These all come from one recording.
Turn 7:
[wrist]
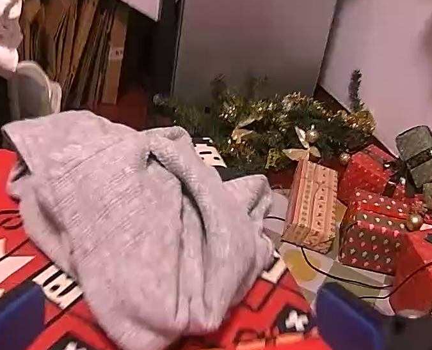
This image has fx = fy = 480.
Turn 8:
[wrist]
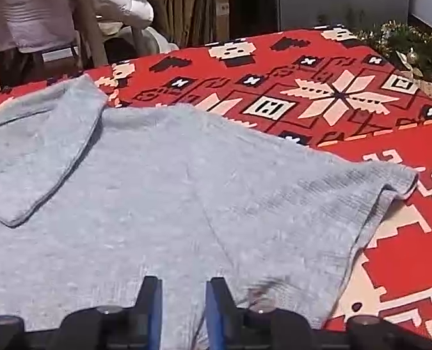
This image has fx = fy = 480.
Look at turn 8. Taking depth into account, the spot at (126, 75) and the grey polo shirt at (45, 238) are 0.237 m apart.
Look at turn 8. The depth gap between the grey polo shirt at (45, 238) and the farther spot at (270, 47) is 0.206 m.
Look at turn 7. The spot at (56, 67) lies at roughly 1.402 m from the camera.
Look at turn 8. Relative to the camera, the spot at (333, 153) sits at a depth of 0.336 m.
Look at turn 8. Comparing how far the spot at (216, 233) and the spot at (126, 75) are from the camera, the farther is the spot at (126, 75).
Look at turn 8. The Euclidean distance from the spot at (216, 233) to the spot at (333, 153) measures 0.116 m.
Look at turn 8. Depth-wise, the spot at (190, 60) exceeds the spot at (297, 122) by 0.112 m.
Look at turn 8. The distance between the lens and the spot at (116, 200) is 0.309 m.
